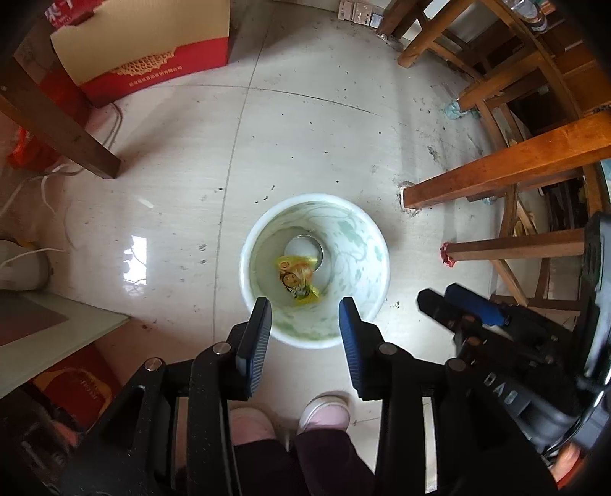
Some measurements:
Query: Where in the image do you see the yellow wrapper, and how far from the camera (in inches)?
Result: (297, 278), 16.3 inches
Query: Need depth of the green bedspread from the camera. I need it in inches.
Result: green bedspread not visible
Query: From where this photo was taken, how far away is pixel (173, 303) in inches?
Result: 14.8
Query: Give me the depth of the white bin. I need it in inches.
Result: 10.5
